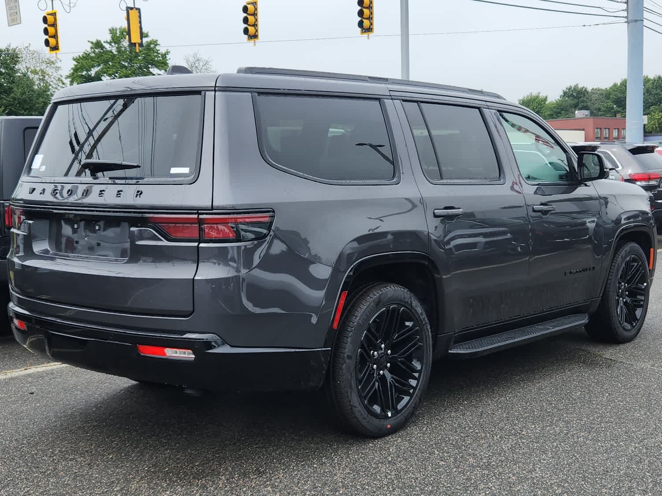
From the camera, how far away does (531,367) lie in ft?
17.2

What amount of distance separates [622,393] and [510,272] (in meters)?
1.03

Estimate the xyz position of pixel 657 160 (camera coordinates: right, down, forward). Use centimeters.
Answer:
(578, -156, 1300)

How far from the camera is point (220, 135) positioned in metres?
3.29

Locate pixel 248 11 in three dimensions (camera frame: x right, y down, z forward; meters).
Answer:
(-2.03, -5.84, 18.12)

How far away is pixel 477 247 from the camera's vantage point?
4.31 metres

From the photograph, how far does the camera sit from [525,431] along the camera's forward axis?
12.9 ft

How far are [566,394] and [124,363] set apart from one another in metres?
2.73

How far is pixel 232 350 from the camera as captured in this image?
128 inches

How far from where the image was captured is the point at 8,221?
19.1 feet

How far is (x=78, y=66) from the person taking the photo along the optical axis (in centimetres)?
6094

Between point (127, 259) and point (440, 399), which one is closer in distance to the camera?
point (127, 259)

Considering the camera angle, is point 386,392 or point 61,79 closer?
point 386,392

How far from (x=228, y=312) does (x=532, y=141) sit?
286 centimetres

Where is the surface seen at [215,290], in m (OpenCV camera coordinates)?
(-0.50, 0.18, 3.17)

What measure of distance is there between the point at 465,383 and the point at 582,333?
79.7 inches

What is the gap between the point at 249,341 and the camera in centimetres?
328

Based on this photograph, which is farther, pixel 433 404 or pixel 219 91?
pixel 433 404

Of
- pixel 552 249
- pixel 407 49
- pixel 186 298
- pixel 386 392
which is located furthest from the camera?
pixel 407 49

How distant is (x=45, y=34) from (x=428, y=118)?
58.7ft

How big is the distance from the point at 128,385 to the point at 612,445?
2969 mm

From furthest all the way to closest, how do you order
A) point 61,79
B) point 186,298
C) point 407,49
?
1. point 61,79
2. point 407,49
3. point 186,298

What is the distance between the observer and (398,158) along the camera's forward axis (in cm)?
403
